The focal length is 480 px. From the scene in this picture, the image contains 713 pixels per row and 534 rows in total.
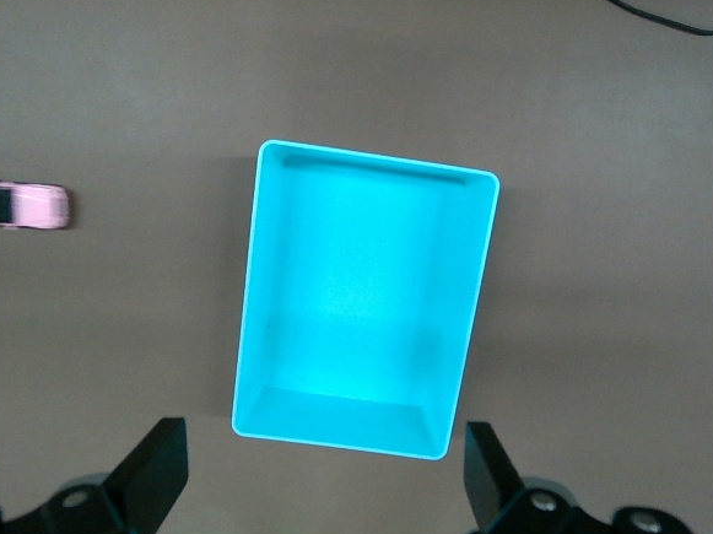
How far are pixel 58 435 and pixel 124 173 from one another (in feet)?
1.176

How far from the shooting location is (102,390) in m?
0.615

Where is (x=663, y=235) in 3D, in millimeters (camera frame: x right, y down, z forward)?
(375, -39, 572)

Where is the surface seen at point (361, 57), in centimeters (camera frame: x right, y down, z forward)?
(0.5, -23.8, 53.3)

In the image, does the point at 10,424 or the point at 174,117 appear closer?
the point at 174,117

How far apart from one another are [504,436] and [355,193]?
0.373 meters

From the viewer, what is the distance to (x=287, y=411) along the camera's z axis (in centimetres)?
56.0

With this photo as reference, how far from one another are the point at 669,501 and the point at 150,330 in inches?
28.63

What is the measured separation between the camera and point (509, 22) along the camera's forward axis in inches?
20.68

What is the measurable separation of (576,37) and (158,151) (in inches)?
19.62

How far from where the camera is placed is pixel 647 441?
2.051 ft

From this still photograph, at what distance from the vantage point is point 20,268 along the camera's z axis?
1.914 ft

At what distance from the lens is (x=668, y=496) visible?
2.102 feet

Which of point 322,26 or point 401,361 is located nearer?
point 322,26

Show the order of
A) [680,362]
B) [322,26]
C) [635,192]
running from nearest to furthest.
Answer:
[322,26] → [635,192] → [680,362]

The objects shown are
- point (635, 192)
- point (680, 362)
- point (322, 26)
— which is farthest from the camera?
point (680, 362)

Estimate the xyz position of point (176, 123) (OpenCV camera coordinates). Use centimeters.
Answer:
(-21.0, -16.7, 54.8)

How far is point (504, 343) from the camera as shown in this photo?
1.966 feet

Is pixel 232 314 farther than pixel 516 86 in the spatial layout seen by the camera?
Yes

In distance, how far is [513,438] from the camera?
0.625 m

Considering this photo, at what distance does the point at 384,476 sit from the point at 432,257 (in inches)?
11.97

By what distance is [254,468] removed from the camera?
0.636m

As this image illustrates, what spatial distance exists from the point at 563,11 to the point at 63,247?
650mm
